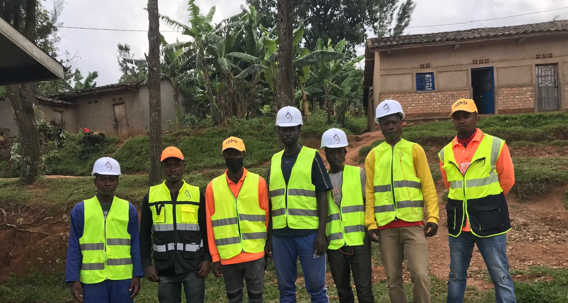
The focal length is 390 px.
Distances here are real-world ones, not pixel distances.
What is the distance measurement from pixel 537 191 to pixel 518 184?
12.6 inches

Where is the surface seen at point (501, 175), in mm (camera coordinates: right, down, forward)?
(1819, 204, 3229)

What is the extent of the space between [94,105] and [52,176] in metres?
10.8

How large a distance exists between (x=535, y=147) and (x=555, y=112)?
4288 mm

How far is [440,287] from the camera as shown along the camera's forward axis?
15.1 feet

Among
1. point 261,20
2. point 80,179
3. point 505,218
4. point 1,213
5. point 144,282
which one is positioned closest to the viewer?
point 505,218

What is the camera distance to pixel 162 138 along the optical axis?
1583 centimetres

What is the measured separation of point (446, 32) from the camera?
16.1m

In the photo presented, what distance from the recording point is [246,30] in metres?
16.5

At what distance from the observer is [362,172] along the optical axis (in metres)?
3.60

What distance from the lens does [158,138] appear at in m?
9.36

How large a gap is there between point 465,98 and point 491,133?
15.3 feet

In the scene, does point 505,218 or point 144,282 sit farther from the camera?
point 144,282

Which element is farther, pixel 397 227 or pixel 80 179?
pixel 80 179

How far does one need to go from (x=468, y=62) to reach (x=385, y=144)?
44.5ft

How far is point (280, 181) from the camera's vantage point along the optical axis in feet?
11.1

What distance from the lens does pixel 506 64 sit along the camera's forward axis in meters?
14.8

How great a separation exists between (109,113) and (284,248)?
66.2 ft

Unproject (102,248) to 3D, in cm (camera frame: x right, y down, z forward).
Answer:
(-156, 83, 330)

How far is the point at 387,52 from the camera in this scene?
49.4 feet

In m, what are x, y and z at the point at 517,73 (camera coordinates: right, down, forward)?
(8.97, -2.98, 14.79)

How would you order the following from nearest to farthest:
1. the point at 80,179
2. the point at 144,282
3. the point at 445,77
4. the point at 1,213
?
the point at 144,282
the point at 1,213
the point at 80,179
the point at 445,77

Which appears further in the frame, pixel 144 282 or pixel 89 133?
pixel 89 133
